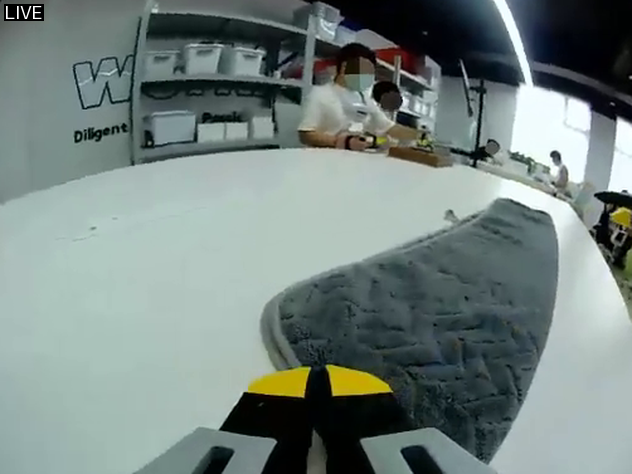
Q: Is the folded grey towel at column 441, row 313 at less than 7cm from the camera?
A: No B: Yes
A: A
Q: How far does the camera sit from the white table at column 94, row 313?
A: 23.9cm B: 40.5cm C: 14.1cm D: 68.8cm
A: C
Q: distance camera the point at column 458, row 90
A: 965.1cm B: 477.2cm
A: B
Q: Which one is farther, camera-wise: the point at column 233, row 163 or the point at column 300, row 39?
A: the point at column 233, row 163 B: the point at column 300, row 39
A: B
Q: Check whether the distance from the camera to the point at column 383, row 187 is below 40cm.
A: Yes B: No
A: B
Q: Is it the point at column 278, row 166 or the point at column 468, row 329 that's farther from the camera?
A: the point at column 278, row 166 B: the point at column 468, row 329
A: A
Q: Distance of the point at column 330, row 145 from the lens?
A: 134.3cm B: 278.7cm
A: A
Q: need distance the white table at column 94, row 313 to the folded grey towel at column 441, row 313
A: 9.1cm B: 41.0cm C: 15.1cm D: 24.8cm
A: D
